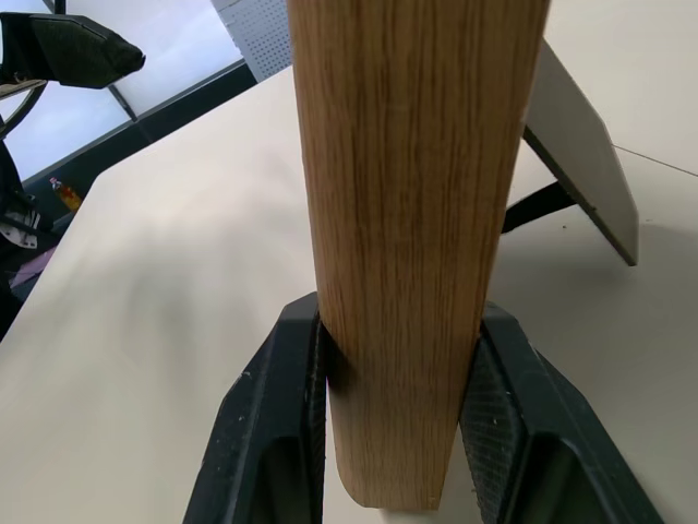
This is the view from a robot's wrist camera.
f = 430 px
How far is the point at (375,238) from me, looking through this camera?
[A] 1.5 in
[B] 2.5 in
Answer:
B
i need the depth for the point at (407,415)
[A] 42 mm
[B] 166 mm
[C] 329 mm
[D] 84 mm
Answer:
D
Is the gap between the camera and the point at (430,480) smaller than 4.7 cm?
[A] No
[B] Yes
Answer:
A
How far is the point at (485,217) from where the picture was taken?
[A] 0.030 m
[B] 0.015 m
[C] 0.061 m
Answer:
C
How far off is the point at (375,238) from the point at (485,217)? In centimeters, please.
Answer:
1.6 cm
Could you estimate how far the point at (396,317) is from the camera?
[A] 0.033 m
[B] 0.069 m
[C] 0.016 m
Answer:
B
